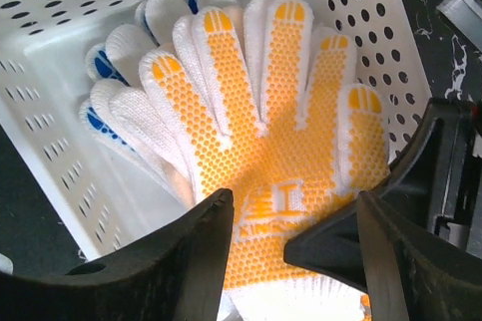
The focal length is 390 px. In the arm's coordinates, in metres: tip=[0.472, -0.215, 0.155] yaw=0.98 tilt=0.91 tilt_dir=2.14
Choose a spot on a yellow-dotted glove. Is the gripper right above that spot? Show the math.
Yellow-dotted glove: at (271, 129)
Where the gripper would land: (223, 171)
Error right in the picture: about 0.030 m
Error up in the picture: about 0.025 m
Picture right, in the arm's axes = (cos(yaw), sin(yaw)) = (cos(0.98), sin(0.98)) = (0.557, 0.830)
Picture up, in the arm's axes = (-sin(yaw), cos(yaw)) = (-0.830, 0.557)
Move = error right * picture right + error up * picture up = 0.030 * (0.557, 0.830) + 0.025 * (-0.830, 0.557) = (-0.004, 0.039) m
Target = tip + move = (0.472, -0.215) + (-0.004, 0.039) = (0.468, -0.176) m
Distance to move = sqrt((-0.004)^2 + 0.039^2) = 0.039 m
Lined up (within 0.02 m)? 0.039 >= 0.02, so no
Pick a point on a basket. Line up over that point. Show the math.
Basket: at (55, 4)
Where the gripper would land: (223, 171)
Error right in the picture: about -0.085 m
Error up in the picture: about 0.087 m
Picture right, in the arm's axes = (cos(yaw), sin(yaw)) = (cos(0.98), sin(0.98)) = (0.557, 0.830)
Picture up, in the arm's axes = (-sin(yaw), cos(yaw)) = (-0.830, 0.557)
Move = error right * picture right + error up * picture up = -0.085 * (0.557, 0.830) + 0.087 * (-0.830, 0.557) = (-0.120, -0.022) m
Target = tip + move = (0.472, -0.215) + (-0.120, -0.022) = (0.352, -0.237) m
Distance to move = sqrt((-0.120)^2 + (-0.022)^2) = 0.122 m
Lined up already (within 0.02 m)? 0.122 >= 0.02, so no
